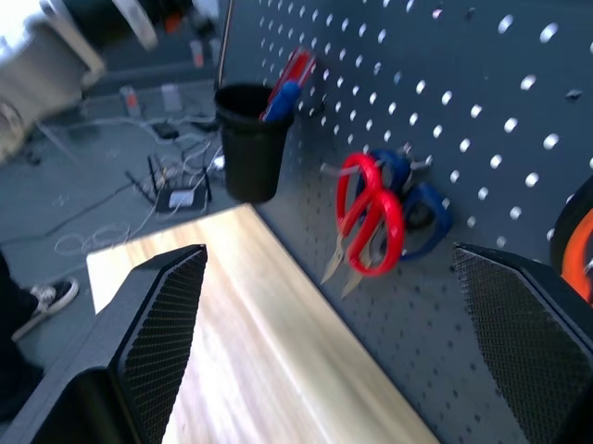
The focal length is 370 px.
Let me know the depth of the blue scissors at (422, 207). No need to be exact.
Answer:
about 11 inches
Checking: how far is the point at (554, 256) from my camera right now? No need to be exact.
Answer:
about 7 inches
Q: distance between the blue screwdriver at (282, 100) and the blue scissors at (422, 207)? No need to be exact.
Answer:
about 6 inches
Distance of the blue screwdriver at (282, 100) from the lens? No need to be exact.
Answer:
about 13 inches
Depth to the point at (251, 25), please. No need to be exact.
Answer:
about 17 inches
Could you tell me how far apart the point at (535, 45) and the point at (251, 25) really are? No need to be exact.
Answer:
about 13 inches
Checking: how far is the point at (506, 26) from my camera right now? No need to be exact.
Answer:
about 7 inches
How far does the point at (278, 161) lie from the point of view of this shot? No need to be exact.
Answer:
about 15 inches
